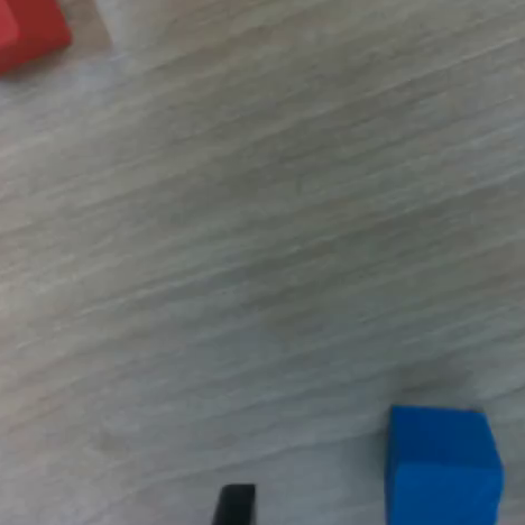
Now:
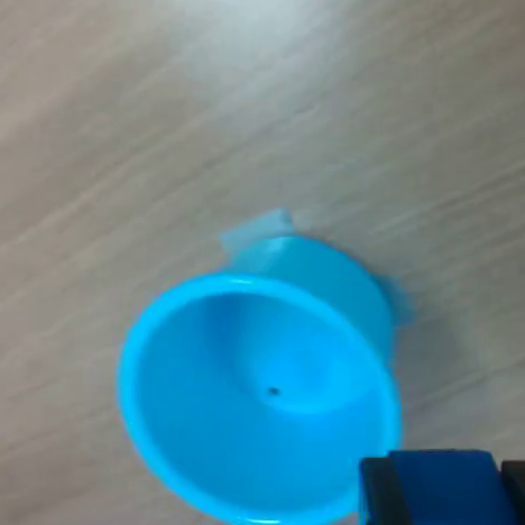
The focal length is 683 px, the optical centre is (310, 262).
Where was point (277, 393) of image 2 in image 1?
out of view
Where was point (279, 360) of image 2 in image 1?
out of view
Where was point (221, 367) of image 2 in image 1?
out of view
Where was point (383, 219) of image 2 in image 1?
out of view
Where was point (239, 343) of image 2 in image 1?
out of view
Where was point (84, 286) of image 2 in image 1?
out of view
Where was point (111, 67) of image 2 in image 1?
out of view
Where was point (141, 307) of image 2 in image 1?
out of view
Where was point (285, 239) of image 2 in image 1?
out of view
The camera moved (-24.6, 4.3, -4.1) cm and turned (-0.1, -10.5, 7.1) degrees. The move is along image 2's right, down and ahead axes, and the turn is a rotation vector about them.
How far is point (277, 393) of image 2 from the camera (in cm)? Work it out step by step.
Same point in image 1: out of view, so can't triangulate
Depth by eye ≈ 31.1 cm
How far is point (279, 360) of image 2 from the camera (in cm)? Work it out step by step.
Same point in image 1: out of view, so can't triangulate
Depth by eye ≈ 30.6 cm
